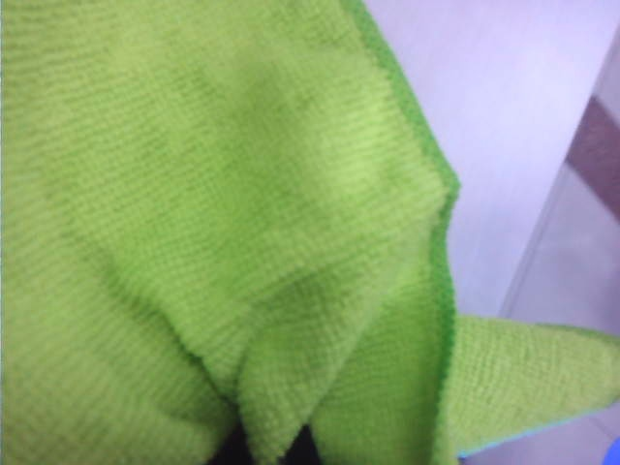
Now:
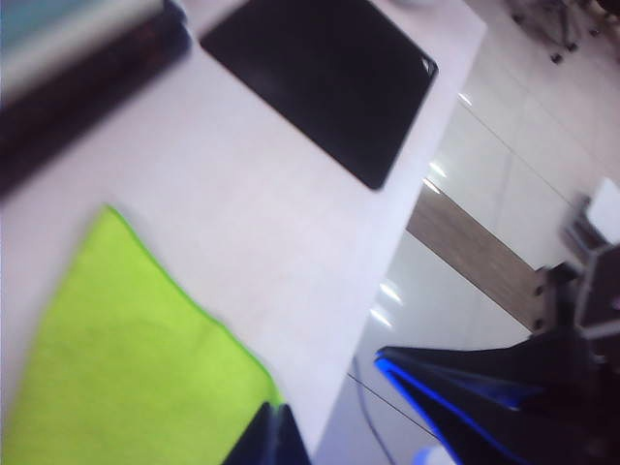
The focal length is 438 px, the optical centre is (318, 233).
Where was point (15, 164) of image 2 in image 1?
out of view
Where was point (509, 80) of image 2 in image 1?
out of view
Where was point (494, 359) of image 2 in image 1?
moved
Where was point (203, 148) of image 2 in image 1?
out of view
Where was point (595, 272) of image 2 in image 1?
out of view
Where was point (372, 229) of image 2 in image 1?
out of view
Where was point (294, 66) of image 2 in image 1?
out of view
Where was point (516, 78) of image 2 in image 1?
out of view
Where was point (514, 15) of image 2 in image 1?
out of view
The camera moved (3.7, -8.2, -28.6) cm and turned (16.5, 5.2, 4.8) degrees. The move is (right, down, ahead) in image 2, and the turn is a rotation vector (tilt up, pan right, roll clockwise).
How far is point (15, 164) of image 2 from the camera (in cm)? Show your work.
In image 1: out of view, so can't triangulate
Depth by eye ≈ 33.4 cm
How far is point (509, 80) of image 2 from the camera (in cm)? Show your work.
In image 1: out of view, so can't triangulate
Depth by eye ≈ 263.3 cm
